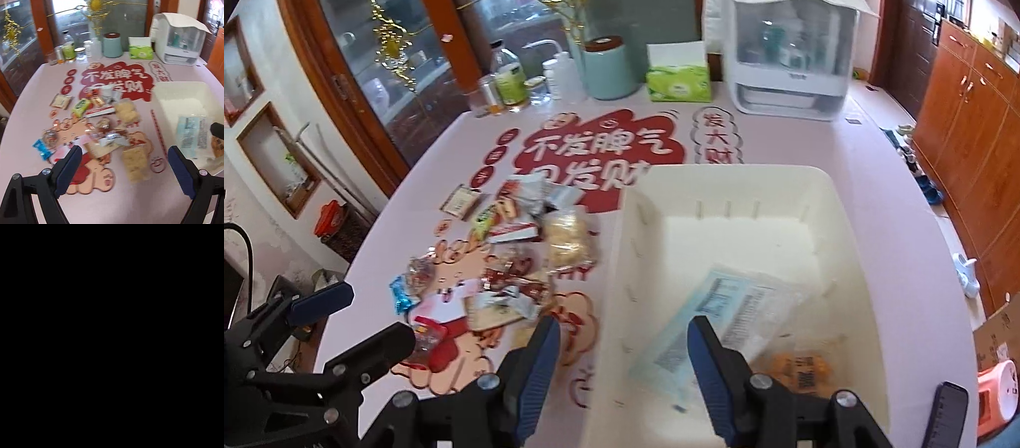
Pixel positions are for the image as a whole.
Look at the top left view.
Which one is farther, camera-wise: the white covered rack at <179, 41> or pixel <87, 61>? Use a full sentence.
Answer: Between the white covered rack at <179, 41> and pixel <87, 61>, the one lying at greater depth is pixel <87, 61>.
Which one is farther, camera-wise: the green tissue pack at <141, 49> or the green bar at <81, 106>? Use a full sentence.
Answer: Between the green tissue pack at <141, 49> and the green bar at <81, 106>, the one lying at greater depth is the green tissue pack.
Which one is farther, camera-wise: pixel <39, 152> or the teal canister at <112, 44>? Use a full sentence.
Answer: Between pixel <39, 152> and the teal canister at <112, 44>, the one lying at greater depth is the teal canister at <112, 44>.
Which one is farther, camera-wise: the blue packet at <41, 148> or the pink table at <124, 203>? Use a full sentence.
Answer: Between the blue packet at <41, 148> and the pink table at <124, 203>, the one lying at greater depth is the blue packet.
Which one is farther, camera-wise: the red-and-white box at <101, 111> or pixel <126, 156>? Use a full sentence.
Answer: Between the red-and-white box at <101, 111> and pixel <126, 156>, the one lying at greater depth is the red-and-white box at <101, 111>.
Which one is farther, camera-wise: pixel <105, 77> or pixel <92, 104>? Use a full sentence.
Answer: Between pixel <105, 77> and pixel <92, 104>, the one lying at greater depth is pixel <105, 77>.
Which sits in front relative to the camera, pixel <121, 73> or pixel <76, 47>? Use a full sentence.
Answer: Between pixel <121, 73> and pixel <76, 47>, the one closer to the camera is pixel <121, 73>.
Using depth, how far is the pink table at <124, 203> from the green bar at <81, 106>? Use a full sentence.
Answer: The green bar at <81, 106> lies at a distance from the pink table at <124, 203> of about 32.7 cm.
